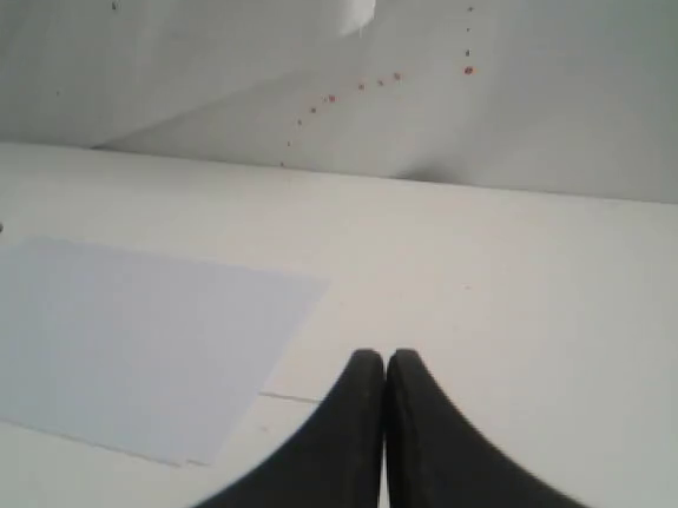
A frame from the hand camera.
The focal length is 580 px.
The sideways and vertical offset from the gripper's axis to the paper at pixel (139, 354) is 0.170 m left and 0.139 m down.
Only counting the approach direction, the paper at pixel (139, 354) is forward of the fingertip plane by 0.274 m.
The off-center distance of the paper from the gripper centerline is 0.170 m left.
